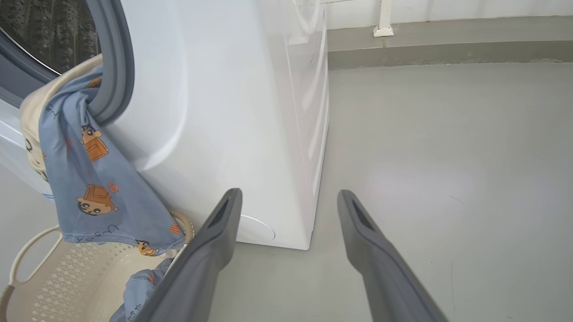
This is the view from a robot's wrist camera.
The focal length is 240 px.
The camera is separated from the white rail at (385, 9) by 86cm.
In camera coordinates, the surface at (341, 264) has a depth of 43cm.
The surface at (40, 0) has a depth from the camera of 42cm.
